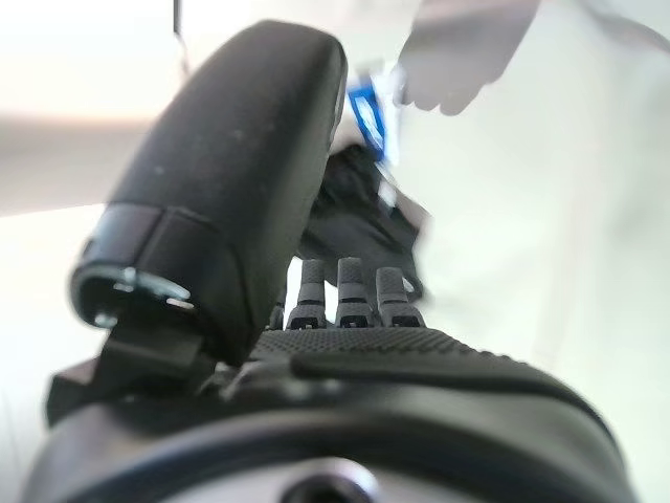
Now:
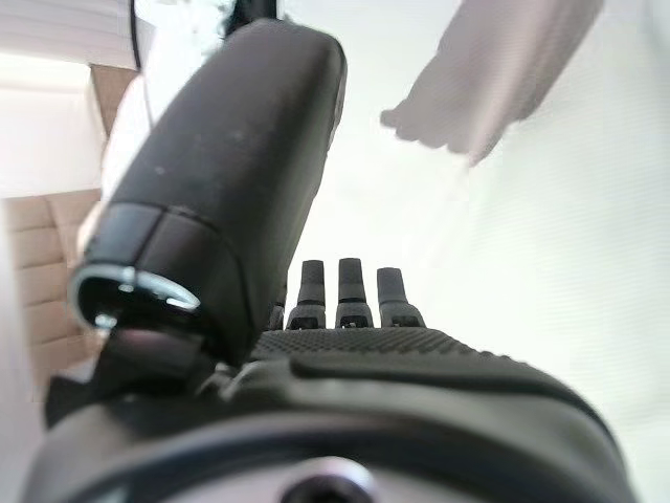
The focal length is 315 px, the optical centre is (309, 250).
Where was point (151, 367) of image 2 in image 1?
on the gripper
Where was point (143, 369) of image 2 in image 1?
on the gripper
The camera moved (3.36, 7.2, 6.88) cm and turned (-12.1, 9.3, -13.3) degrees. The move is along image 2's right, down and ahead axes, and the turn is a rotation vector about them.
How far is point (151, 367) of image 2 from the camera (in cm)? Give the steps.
Match in image 1: it moves with the camera, so can't triangulate
Estimated depth: about 5.1 cm
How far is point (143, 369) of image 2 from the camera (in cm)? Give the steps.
Match in image 1: it moves with the camera, so can't triangulate
Estimated depth: about 5.1 cm
